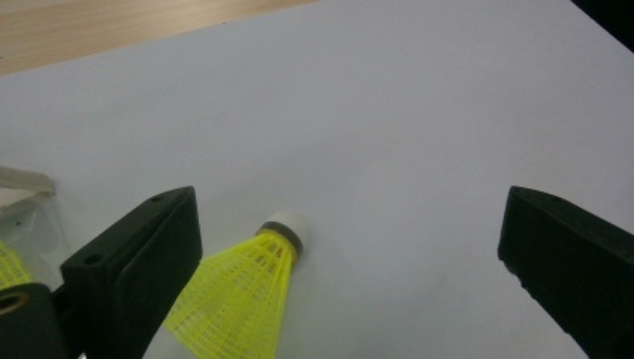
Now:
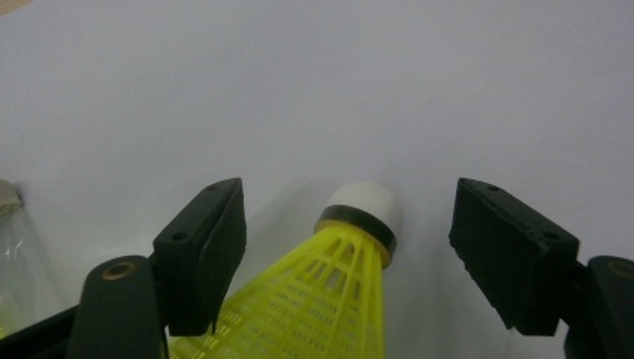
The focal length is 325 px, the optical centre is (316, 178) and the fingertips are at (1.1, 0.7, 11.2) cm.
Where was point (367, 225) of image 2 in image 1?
[287, 235]
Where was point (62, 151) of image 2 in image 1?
[88, 162]
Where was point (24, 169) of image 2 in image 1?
[59, 170]
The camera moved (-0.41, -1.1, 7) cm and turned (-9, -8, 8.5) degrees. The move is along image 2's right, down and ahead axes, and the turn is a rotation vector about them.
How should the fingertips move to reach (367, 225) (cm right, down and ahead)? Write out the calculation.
In image 1: (287, 235)
Lens distortion: small
Without the rotation = (287, 235) rotated by (9, 8, -8.5) degrees = (337, 184)
Parallax in y = 184 − 225 = -41 px
Pixels from centre = 184 − 178 = 6 px
Depth = (focal length × move down − pixels from centre × move ahead) ÷ parallax = (325 × (-1.1) − 6 × 7) ÷ (-41) = (-357.5 − 42) ÷ (-41) = -399.5 ÷ (-41) = 9.7 cm
Right of the camera = (x − centre x) × depth ÷ focal length = (367 − 316) × 9.7 ÷ 325 = 1.5 cm
Down from the camera = (y − centre y) × depth ÷ focal length = (225 − 178) × 9.7 ÷ 325 = 1.4 cm
From the fingertips = (right, down, depth) − fingertips = (1.5, 1.4, 9.7) − (1.1, 0.7, 11.2) = (0.4, 0.7, -1.5) cm
Would the fingertips close on that exact spot? yes
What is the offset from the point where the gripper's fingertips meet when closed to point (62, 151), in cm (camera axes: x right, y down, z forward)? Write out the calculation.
In image 1: (88, 162)
Lens distortion: small
Without the rotation = (88, 162) rotated by (9, 8, -8.5) degrees = (144, 142)
Parallax in x = 144 − 62 = 82 px
Pixels from centre = 144 − 316 = -172 px
Depth = (focal length × move right − pixels from centre × move ahead) ÷ parallax = (325 × (-0.41) − (-172) × 7) ÷ 82 = (-133.25 − (-1204)) ÷ 82 = 1070.75 ÷ 82 = 13.1 cm
Right of the camera = (x − centre x) × depth ÷ focal length = (62 − 316) × 13.1 ÷ 325 = -10.2 cm
Down from the camera = (y − centre y) × depth ÷ focal length = (151 − 178) × 13.1 ÷ 325 = -1.1 cm
From the fingertips = (right, down, depth) − fingertips = (-10.2, -1.1, 13.1) − (1.1, 0.7, 11.2) = (-11.3, -1.8, 1.9) cm
Would the fingertips close on that exact spot? no
